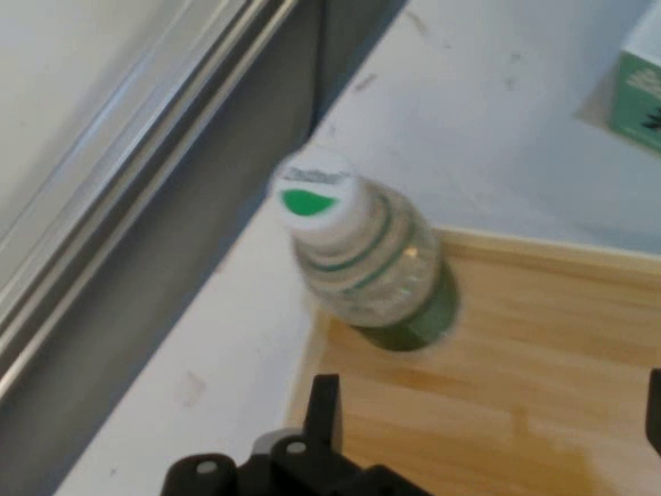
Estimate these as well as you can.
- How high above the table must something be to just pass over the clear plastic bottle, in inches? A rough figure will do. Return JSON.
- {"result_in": 8}
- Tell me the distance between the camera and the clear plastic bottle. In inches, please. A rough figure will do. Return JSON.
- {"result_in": 10}
